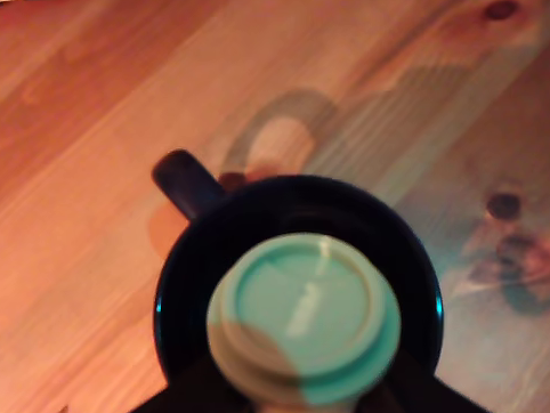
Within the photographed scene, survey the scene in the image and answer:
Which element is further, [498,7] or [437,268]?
[498,7]

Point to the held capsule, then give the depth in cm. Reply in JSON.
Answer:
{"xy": [306, 329], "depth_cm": 8.6}

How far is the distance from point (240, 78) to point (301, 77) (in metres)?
0.03

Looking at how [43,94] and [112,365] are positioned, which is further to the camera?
[43,94]

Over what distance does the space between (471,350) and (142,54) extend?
0.720 feet

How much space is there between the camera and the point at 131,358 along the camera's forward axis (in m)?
0.24

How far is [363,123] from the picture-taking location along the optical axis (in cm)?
26.1

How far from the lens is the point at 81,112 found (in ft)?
0.89

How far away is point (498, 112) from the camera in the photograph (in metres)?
0.26

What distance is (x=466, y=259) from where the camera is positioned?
0.790ft

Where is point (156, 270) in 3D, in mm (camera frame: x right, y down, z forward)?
(-56, 31, 247)

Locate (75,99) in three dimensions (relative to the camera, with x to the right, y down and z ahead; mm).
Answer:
(-103, -55, 272)

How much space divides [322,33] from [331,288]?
213mm

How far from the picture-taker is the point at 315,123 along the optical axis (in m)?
0.26

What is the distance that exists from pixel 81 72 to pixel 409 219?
185mm

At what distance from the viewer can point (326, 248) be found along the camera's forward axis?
0.10m

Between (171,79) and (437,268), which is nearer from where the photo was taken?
(437,268)

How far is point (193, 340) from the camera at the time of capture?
0.512ft

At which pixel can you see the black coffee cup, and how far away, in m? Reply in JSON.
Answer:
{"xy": [184, 290], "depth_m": 0.156}
